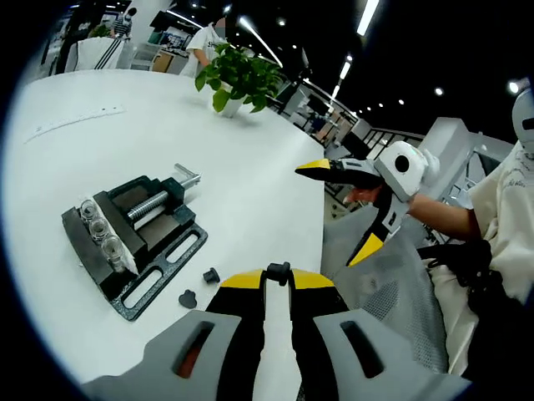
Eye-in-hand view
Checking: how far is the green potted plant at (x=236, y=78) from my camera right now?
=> 54.8 cm
